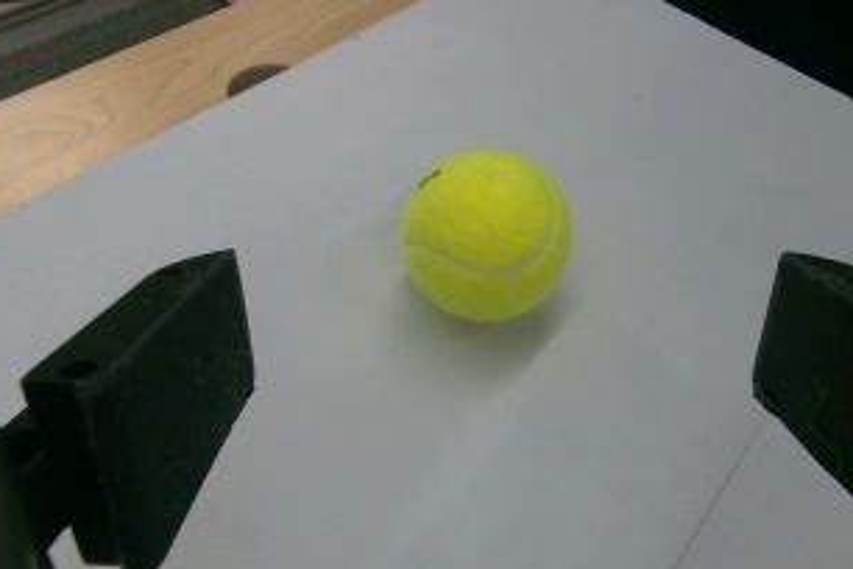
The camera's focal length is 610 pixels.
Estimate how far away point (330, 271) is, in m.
0.262
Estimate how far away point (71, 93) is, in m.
0.336
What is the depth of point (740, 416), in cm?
24.6
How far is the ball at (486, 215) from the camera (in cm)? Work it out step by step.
Real size ≈ 6.2 cm
Opposite edges: (486, 152), (486, 322)
Apparent size = 322 - 152 = 170 px
Distance = focal length × real size / apparent size = 610 × 6.2 / 170 = 22.2 cm
